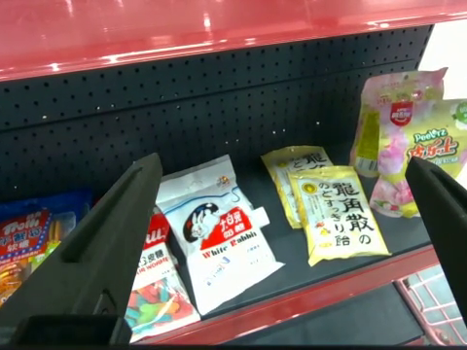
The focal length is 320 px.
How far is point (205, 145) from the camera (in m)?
0.606
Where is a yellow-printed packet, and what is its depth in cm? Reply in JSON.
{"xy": [343, 234], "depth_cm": 51.7}
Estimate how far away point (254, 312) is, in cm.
46.9
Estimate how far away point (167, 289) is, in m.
0.451
